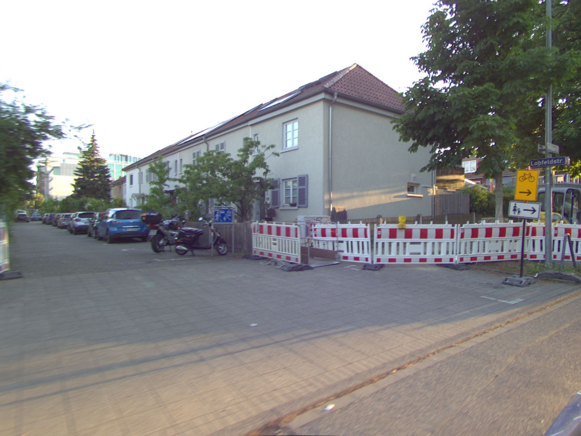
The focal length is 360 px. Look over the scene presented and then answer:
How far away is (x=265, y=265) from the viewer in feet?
30.7

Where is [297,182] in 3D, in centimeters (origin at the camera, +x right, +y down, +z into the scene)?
(35, -151, 1603)

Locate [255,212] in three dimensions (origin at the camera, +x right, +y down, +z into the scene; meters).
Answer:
(-1.80, -0.29, 18.96)

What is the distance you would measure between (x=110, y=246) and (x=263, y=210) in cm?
687

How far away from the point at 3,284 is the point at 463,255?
33.0 ft

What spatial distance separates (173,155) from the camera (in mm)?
28917

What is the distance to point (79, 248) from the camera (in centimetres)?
1463

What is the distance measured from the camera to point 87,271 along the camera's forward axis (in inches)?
327

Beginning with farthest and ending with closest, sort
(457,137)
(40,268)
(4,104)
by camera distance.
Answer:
1. (457,137)
2. (40,268)
3. (4,104)

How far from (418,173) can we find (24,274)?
16.8 m

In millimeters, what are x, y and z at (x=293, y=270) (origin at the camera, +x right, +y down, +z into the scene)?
(77, 1200, 8673)

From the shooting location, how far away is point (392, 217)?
568 inches

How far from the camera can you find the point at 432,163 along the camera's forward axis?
10.6 m

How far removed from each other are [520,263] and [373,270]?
12.7 ft

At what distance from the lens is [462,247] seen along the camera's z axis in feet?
38.9

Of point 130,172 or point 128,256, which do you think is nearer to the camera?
point 128,256

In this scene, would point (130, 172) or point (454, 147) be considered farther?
point (130, 172)

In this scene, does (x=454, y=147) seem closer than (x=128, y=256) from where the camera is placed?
Yes

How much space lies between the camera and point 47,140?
8429 millimetres

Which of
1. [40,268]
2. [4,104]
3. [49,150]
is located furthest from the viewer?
[40,268]

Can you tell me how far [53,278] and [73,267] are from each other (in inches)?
63.2

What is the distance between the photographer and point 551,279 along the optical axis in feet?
25.3

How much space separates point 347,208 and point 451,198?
23.0 feet
